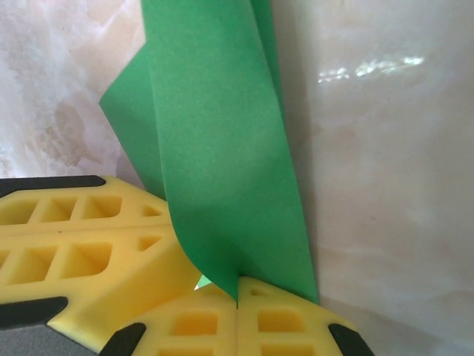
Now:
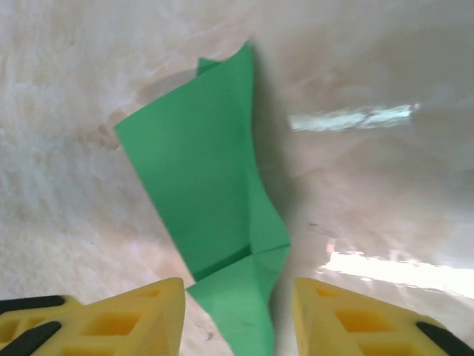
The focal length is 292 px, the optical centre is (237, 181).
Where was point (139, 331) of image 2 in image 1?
on the gripper
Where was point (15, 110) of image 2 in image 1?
out of view
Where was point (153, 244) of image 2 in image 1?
hidden
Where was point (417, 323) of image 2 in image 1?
on the gripper
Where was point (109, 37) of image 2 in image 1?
out of view
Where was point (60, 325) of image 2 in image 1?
on the gripper
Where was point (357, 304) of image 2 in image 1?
on the gripper
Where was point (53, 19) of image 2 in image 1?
out of view
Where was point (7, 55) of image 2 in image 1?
out of view
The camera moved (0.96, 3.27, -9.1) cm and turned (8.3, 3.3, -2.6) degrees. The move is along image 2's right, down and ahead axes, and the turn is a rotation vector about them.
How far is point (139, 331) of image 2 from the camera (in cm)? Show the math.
In image 1: it moves with the camera, so can't triangulate
Estimated depth ≈ 6.0 cm
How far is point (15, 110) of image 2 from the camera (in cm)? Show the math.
In image 1: out of view, so can't triangulate
Estimated depth ≈ 30.2 cm
